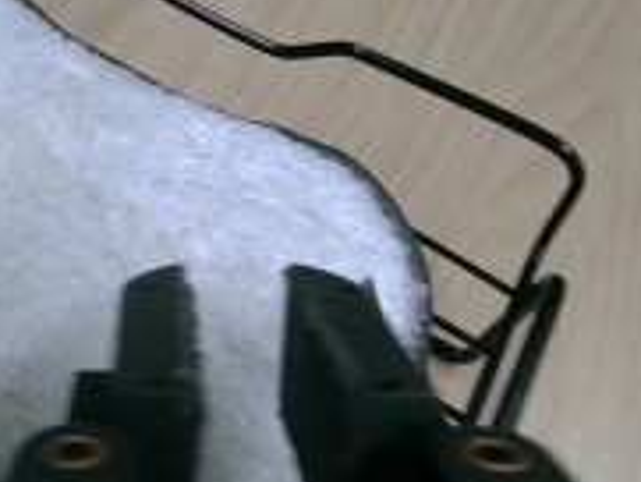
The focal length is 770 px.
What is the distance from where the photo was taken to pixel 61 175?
0.444 feet

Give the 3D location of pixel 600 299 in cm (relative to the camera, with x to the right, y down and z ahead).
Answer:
(7.5, 1.7, 23.0)

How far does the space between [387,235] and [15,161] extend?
0.071 m

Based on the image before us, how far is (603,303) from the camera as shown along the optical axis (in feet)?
0.753

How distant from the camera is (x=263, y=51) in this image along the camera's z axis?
246 millimetres

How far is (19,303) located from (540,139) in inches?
7.47

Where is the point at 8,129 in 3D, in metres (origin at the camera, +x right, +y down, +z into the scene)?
(-0.058, -0.021, 0.138)

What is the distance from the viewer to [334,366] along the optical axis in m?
0.081

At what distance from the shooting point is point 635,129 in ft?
0.916

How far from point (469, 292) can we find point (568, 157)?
0.068m

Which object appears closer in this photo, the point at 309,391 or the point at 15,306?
the point at 309,391

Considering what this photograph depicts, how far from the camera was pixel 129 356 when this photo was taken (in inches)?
3.06

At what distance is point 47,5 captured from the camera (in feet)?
0.770

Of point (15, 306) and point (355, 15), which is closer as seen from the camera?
point (15, 306)

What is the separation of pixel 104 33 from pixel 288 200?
0.121 metres

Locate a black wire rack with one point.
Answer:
(341, 51)

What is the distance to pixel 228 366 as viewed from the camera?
0.355ft

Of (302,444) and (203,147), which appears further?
(203,147)
